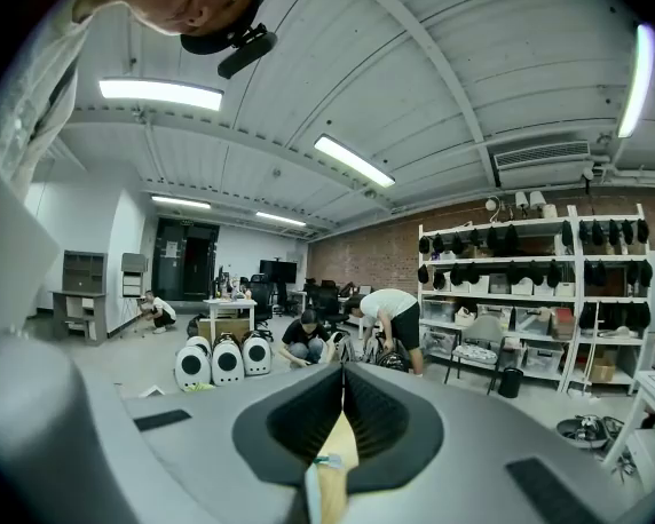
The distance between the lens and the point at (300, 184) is 316.7 centimetres.
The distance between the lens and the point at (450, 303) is 184.3 centimetres.
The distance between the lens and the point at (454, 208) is 245.2 centimetres.
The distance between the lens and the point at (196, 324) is 217.2 centimetres.
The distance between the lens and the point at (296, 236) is 512.7 centimetres.
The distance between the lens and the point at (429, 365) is 177.6 centimetres.
